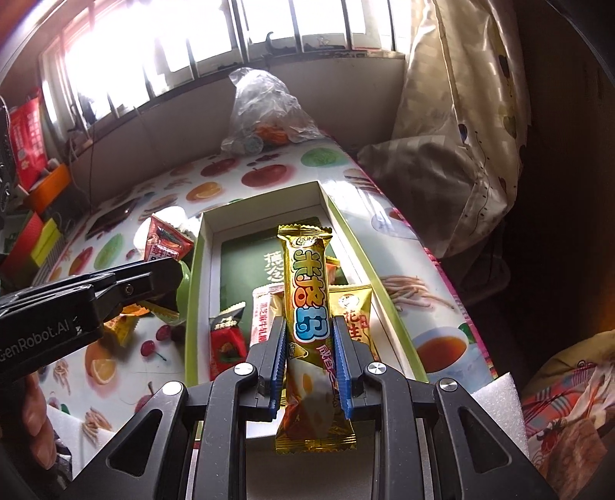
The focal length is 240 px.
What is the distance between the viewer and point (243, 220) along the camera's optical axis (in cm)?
28.3

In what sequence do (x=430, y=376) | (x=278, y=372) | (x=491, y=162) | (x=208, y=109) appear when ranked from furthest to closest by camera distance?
(x=208, y=109) → (x=491, y=162) → (x=430, y=376) → (x=278, y=372)

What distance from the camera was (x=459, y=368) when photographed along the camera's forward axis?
135 mm

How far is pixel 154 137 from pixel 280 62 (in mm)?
399

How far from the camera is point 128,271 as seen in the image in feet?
0.30

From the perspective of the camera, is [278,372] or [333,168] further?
[333,168]

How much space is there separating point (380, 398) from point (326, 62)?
0.68 m

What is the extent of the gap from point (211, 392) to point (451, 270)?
1.980 feet

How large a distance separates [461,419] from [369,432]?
94mm

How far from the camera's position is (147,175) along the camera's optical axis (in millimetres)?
557

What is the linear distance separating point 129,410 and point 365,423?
8.12 inches

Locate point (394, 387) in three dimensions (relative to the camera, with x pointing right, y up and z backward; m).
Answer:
(0.029, -0.041, -0.066)

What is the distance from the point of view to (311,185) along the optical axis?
0.27 meters

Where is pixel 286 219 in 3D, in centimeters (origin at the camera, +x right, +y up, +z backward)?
(-2.3, 5.1, -28.0)

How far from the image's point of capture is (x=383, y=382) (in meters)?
0.07

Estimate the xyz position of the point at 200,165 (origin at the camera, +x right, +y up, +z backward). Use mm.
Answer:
(-258, 235, -503)

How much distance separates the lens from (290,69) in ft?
1.50

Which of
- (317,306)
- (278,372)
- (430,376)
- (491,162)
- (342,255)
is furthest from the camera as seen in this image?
(491,162)

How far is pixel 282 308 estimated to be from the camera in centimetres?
18.1

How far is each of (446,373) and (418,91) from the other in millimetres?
655

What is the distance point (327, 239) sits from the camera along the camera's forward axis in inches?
5.91

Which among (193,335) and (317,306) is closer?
(317,306)

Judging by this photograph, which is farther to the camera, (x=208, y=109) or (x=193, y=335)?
(x=208, y=109)
